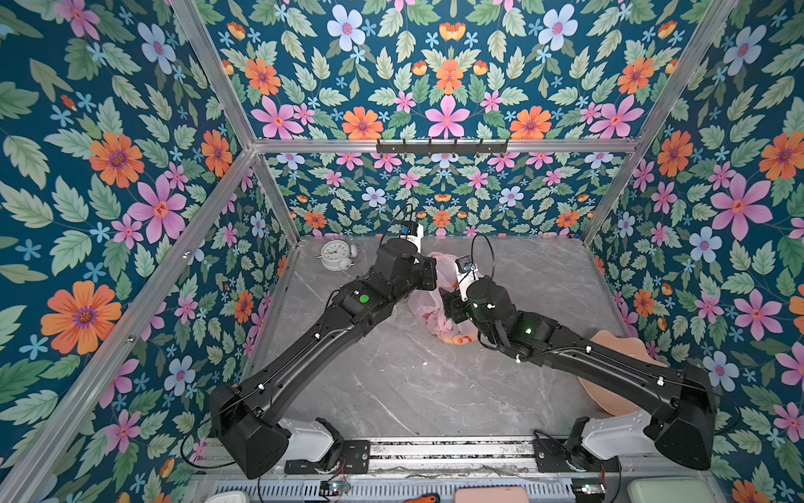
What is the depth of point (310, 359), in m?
0.45
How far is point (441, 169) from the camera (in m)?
1.04
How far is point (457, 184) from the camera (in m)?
1.08
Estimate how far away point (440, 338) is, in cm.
91.8
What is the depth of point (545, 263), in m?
1.16
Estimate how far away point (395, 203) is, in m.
1.15
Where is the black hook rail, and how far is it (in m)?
(429, 149), 0.939 m
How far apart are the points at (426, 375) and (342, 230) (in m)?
0.68
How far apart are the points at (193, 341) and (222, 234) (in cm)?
29.2
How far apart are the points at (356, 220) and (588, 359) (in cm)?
95.4
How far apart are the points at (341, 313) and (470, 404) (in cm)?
52.9
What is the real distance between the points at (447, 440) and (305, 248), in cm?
86.0
